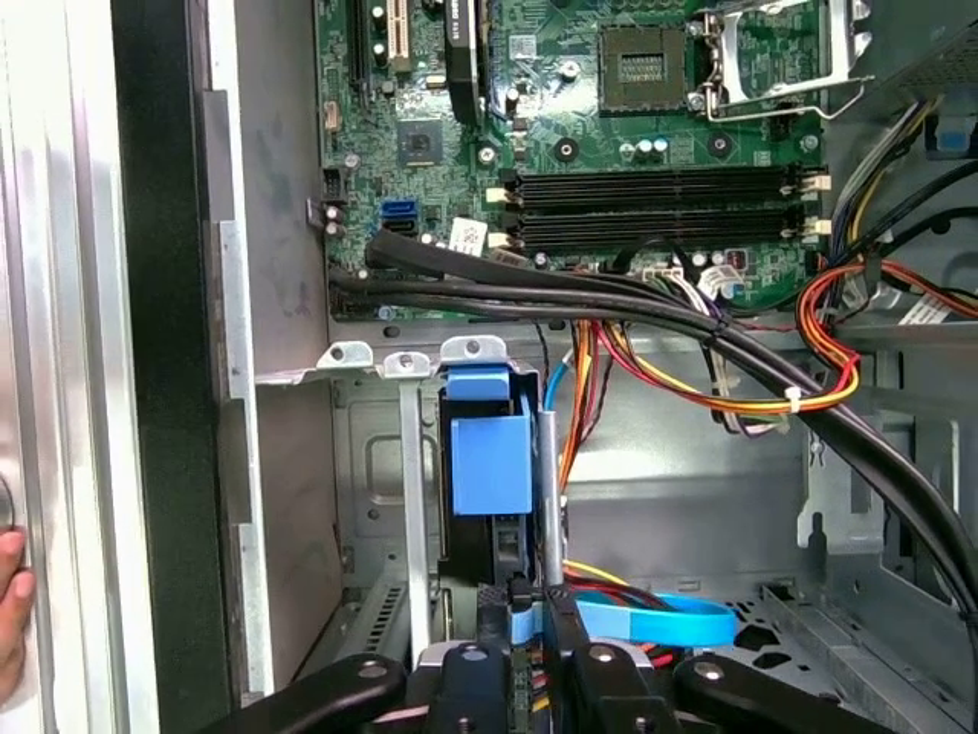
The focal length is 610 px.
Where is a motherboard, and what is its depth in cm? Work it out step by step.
Position in the image: (531, 133)
Opposite edges: (321, 152), (821, 152)
Size in the image = 821 - 321 = 500 px
Actual size ~ 24.5 cm
Distance from the camera = focal length * actual size / size in the image = 610 * 24.5 / 500 = 29.9 cm
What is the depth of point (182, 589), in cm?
14.7
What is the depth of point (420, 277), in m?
0.245
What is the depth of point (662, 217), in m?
0.289
